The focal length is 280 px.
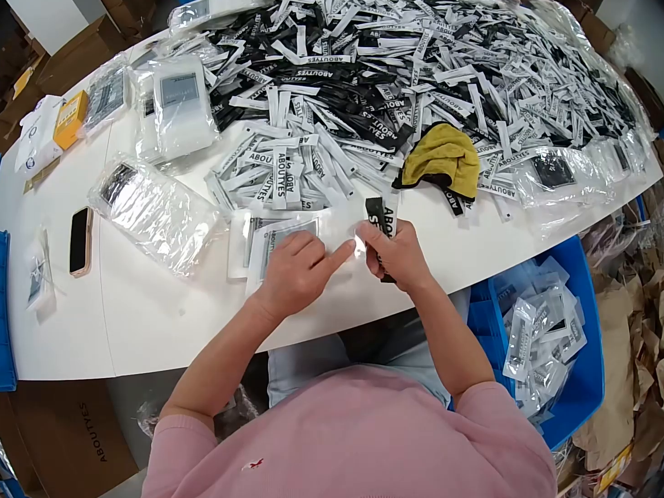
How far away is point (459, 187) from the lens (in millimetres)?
473

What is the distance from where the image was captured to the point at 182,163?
51.5 cm

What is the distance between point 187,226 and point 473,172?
51.9cm

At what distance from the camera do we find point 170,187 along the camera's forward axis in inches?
16.64

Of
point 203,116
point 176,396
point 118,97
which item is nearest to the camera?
point 176,396

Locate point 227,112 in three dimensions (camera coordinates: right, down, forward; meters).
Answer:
(-0.229, -0.307, 0.536)

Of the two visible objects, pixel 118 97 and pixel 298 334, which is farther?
pixel 118 97

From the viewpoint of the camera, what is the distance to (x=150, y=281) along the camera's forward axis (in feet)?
1.467

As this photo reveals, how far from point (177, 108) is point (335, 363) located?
0.655 m

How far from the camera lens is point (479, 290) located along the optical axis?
1.987 feet

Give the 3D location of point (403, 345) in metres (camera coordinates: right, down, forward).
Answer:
(0.177, 0.232, 0.635)

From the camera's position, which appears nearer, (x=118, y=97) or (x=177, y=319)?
(x=177, y=319)

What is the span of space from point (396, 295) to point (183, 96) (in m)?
0.596

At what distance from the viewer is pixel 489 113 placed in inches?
20.14

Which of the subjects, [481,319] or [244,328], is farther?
[481,319]

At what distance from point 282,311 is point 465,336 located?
240 mm

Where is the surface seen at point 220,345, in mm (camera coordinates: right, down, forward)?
(-136, 119, 308)

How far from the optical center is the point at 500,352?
0.542 m

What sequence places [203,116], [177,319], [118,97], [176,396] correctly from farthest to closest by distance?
[118,97], [203,116], [177,319], [176,396]

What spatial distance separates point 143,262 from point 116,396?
54.61 inches

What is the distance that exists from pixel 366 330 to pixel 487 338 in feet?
1.056

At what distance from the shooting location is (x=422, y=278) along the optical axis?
33.2 centimetres

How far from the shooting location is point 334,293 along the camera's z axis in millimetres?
452
